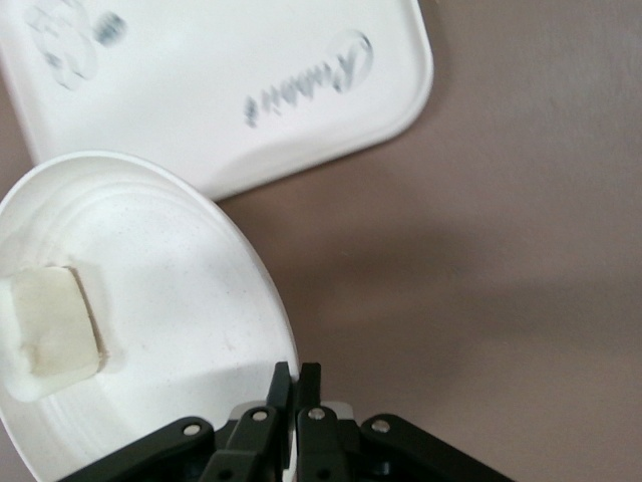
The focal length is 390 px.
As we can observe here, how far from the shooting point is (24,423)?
19.9cm

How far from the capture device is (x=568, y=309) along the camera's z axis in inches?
7.64

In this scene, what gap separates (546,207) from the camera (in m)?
0.190

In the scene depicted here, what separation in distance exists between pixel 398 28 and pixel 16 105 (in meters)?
0.309

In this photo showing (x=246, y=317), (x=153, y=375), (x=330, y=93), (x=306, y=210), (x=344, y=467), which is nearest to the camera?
(x=344, y=467)

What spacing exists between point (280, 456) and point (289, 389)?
0.023 meters

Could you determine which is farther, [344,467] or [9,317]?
[9,317]

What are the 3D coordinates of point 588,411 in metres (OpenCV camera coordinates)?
(0.137, 0.087, 0.198)

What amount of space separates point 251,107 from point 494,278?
0.561ft

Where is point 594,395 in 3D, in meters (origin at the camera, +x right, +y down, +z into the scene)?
(0.138, 0.078, 0.196)

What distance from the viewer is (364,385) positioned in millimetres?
243

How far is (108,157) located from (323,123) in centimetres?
11.5

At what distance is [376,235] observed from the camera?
0.224 meters

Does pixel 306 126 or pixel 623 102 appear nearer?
pixel 623 102

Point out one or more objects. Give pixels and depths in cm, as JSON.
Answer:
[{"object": "tray", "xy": [230, 91], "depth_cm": 24.0}, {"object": "bun", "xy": [45, 331], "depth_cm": 17.9}, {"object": "plate", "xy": [172, 291], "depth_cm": 17.8}]

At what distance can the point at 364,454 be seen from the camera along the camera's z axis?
107 mm

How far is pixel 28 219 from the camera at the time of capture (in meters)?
0.180

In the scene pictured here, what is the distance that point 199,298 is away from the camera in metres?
0.173
